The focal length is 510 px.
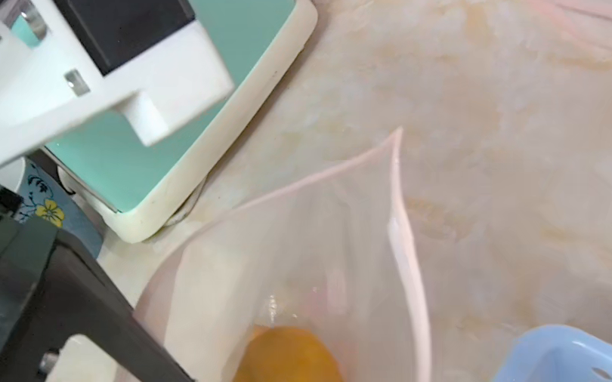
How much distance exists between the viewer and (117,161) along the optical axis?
41.8 centimetres

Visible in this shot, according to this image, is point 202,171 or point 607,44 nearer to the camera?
point 607,44

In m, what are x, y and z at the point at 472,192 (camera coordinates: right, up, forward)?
(0.113, -0.003, 0.348)

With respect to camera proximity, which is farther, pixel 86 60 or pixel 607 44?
pixel 607 44

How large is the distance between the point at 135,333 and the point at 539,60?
0.351 m

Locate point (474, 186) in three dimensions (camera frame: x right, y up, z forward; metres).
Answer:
(0.115, 0.001, 0.351)

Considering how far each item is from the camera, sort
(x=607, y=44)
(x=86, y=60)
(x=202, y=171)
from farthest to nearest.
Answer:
1. (x=202, y=171)
2. (x=607, y=44)
3. (x=86, y=60)

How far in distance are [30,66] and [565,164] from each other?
30.5cm

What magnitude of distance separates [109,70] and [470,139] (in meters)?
0.292

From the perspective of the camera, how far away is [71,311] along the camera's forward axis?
0.446ft

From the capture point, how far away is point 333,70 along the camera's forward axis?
0.490m

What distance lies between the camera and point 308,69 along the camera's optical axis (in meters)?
0.507

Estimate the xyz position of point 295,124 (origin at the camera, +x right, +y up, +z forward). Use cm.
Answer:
(-1.0, 5.2, 47.0)

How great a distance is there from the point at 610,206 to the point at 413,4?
264mm

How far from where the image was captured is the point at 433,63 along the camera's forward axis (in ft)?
1.433

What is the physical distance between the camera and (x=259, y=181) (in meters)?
0.450

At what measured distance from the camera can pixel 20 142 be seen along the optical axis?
0.427 ft

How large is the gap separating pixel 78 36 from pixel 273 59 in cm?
35.7

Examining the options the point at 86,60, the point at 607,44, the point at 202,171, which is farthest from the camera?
the point at 202,171

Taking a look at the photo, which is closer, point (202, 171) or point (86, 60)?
point (86, 60)

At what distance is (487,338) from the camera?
28.7cm

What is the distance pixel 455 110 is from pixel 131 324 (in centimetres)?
31.3

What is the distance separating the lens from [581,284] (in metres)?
0.282
